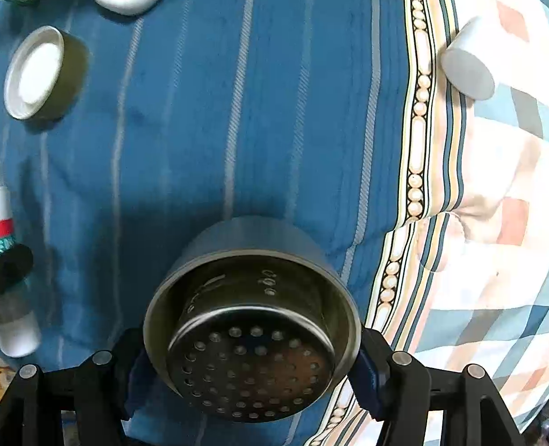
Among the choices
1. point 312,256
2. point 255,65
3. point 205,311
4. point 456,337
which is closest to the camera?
point 205,311

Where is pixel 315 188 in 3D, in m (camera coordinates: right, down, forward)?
(0.018, -0.015, 0.121)

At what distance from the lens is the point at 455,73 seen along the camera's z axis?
0.101 m

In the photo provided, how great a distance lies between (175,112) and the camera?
0.118 meters

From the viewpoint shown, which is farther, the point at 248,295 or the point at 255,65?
the point at 255,65

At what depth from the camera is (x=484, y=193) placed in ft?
0.376

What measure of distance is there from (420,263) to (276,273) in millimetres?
86

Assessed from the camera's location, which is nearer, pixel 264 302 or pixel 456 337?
pixel 264 302

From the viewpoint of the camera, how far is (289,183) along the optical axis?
122mm

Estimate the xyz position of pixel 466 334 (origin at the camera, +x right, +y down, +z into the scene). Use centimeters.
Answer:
(12.2, 6.7, 13.1)

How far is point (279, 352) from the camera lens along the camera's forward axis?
6.7cm

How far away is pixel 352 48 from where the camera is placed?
0.107 meters

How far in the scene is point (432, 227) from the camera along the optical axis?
0.121m

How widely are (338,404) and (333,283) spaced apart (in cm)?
11.7

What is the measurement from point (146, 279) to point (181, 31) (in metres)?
0.132

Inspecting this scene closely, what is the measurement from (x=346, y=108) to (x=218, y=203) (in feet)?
0.238

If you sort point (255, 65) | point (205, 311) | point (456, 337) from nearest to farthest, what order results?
1. point (205, 311)
2. point (255, 65)
3. point (456, 337)

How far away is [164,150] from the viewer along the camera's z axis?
0.399ft

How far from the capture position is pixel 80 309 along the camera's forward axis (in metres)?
0.144

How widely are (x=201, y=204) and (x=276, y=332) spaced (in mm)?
78

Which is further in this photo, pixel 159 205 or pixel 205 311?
pixel 159 205

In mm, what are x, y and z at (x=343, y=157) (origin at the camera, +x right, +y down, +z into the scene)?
(31, -29, 118)

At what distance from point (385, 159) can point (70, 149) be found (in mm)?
168
